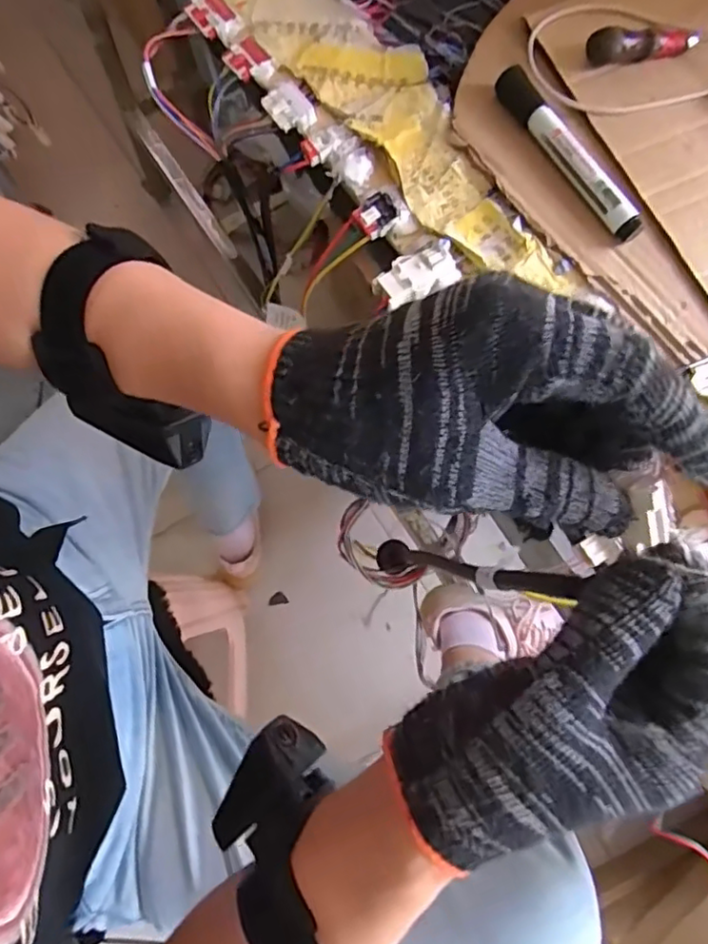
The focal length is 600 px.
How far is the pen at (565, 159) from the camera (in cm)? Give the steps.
Edge pixels: (501, 73), (634, 237)
Real span across the view ≈ 12.9 cm
Apparent span = √((634 − 501)² + (237 − 73)²) = 211 px
Depth = focal length × real span / apparent span = 600 × 12.9 / 211 = 36.7 cm
